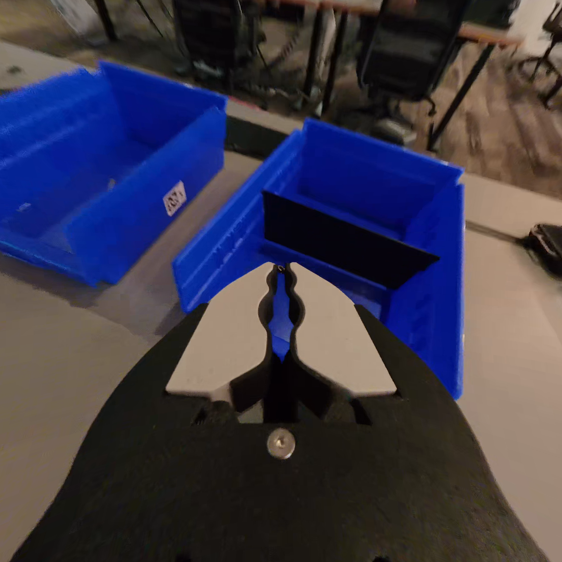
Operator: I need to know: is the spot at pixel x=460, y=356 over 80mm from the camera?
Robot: yes
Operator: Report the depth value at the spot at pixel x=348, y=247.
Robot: About 274mm from the camera.
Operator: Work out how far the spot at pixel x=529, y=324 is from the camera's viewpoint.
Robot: 298mm.
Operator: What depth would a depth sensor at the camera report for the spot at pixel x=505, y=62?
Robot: 3692mm, roughly.
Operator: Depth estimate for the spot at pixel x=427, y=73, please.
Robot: Approximately 1492mm.
